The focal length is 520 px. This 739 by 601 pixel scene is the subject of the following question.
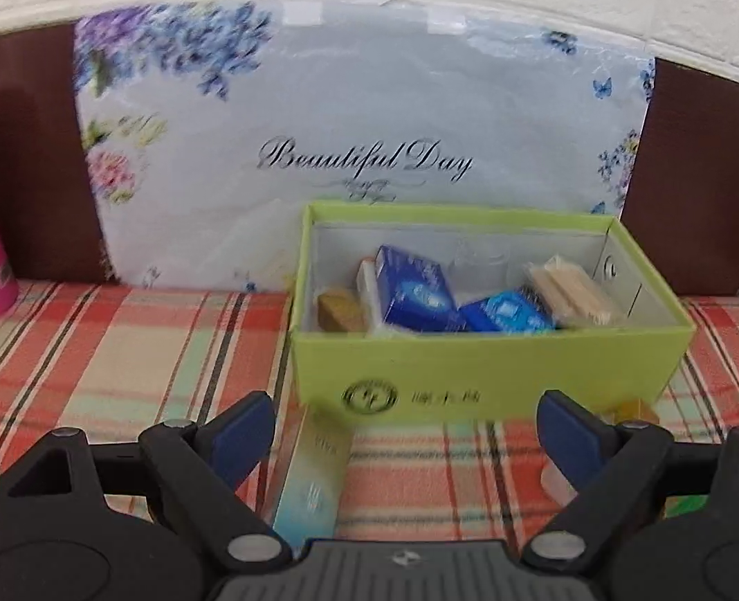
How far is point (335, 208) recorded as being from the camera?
1.384 feet

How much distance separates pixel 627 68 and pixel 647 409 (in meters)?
0.278

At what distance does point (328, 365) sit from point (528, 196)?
240 millimetres

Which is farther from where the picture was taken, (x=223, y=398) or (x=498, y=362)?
(x=223, y=398)

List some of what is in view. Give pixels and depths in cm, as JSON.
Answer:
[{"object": "green box", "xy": [481, 365], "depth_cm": 31.8}]

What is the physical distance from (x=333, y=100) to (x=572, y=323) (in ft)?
0.818

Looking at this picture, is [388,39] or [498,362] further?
[388,39]

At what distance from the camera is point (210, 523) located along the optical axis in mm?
68

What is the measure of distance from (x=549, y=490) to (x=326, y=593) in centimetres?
30.3

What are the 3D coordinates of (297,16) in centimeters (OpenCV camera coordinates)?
(-5.6, -20.9, 33.7)

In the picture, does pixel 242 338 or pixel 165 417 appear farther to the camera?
pixel 242 338

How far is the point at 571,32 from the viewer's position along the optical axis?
0.358 metres

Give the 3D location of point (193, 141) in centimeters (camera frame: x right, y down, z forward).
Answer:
(-14.5, -12.7, 38.8)

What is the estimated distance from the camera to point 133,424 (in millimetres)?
338

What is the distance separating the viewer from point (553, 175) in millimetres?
417

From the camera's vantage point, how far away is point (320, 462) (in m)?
0.300

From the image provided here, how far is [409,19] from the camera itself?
0.342 meters

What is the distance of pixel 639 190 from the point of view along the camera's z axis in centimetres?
42.9
